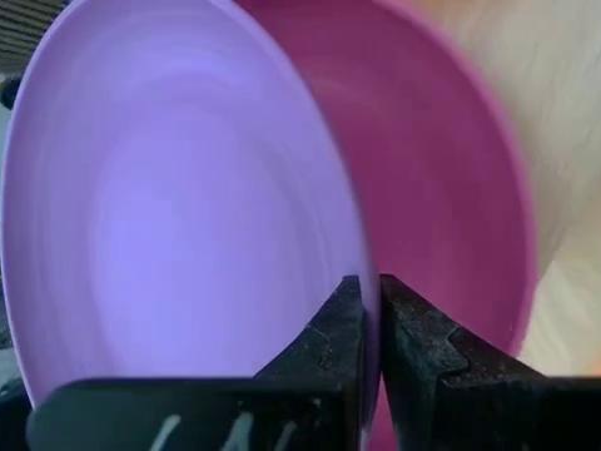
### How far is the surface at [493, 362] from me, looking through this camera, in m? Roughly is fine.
0.06 meters

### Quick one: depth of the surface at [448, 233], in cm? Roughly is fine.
14 centimeters

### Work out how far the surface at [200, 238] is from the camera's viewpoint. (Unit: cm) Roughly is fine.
16 centimeters

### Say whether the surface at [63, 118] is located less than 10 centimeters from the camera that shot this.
No

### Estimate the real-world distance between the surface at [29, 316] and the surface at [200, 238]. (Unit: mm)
100 millimeters

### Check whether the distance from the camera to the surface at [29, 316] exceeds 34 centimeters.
No

